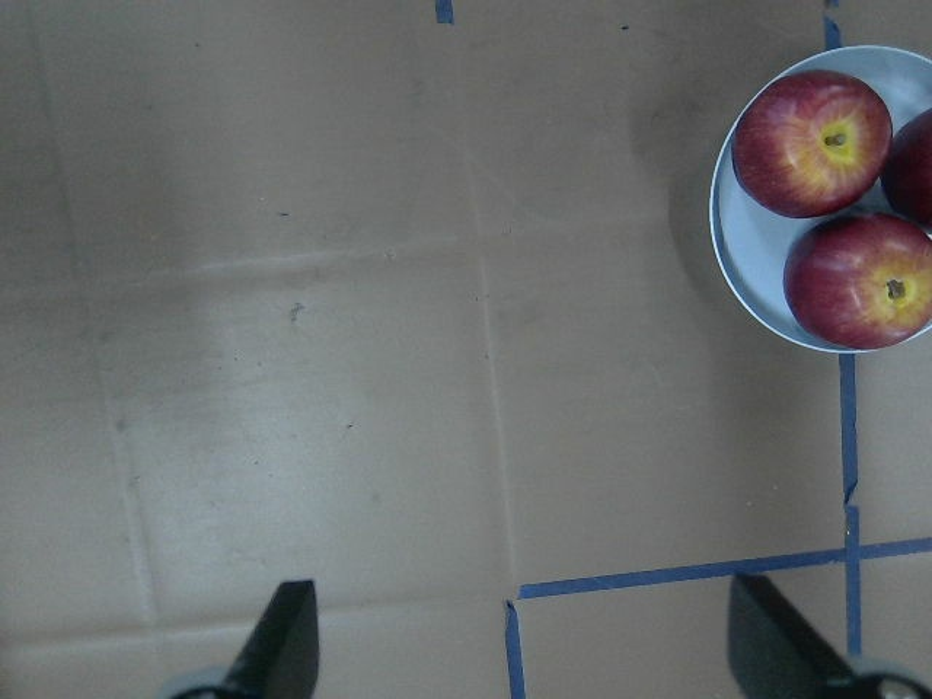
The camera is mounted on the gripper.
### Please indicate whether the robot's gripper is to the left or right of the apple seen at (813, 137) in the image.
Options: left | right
left

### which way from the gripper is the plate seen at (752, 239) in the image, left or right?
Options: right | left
right

